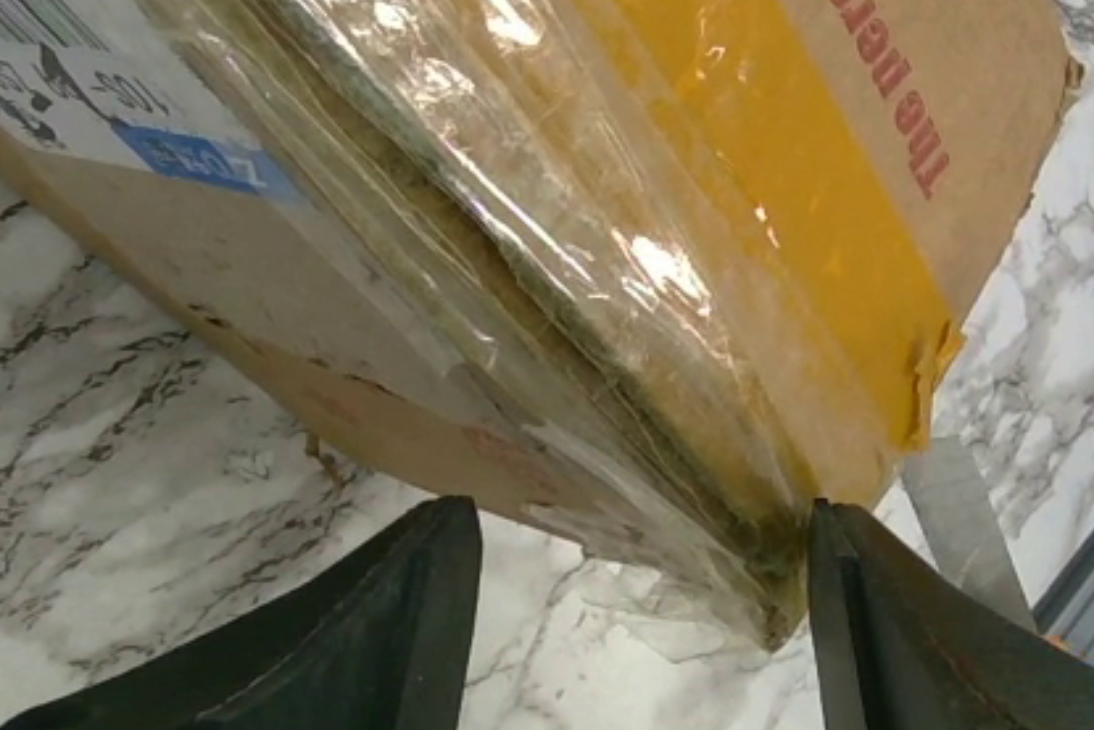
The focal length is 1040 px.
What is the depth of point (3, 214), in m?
0.19
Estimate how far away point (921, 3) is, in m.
0.16
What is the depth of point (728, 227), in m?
0.13
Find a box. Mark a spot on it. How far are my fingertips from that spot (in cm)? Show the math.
Where the fingertips would meet: pixel (642, 526), depth ≈ 14.9 cm
Box: pixel (578, 112), depth ≈ 11.3 cm
Forward = object depth - fingertip depth = 11.3 - 14.9 = -3.6 cm
Right of the fingertips ≈ -0.5 cm
Down from the fingertips ≈ -5.0 cm
Distance = √(forward² + right² + down²) = √((-3.6)² + (-0.5)² + (-5.0)²) = 6.2 cm
